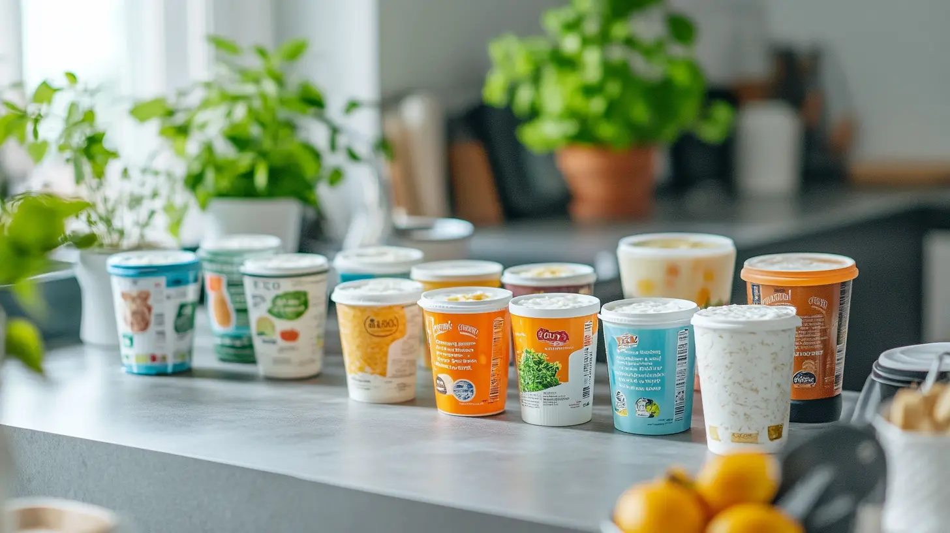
### From the camera, how far is the orange yogurt container located at column 816, row 327, in inches? Format: JSON
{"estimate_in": 47}

### Does the orange yogurt container located at column 816, row 327 stretch wider than 1 inch? Format: JSON
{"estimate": true}

### Width of the terracotta flower pot located at column 608, row 182 please. Answer in inches. Format: JSON
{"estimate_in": 5}

### i need the depth for the white plastic lid located at column 674, row 245
Answer in inches. Format: JSON
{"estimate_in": 55}

### Determine whether the cottage cheese container located at column 747, row 374 or the terracotta flower pot located at column 608, row 182 is closer to the camera. Format: JSON
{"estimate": "cottage cheese container"}

### how long the light blue yogurt container located at column 650, row 364 is, in inches? Format: JSON
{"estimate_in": 4}

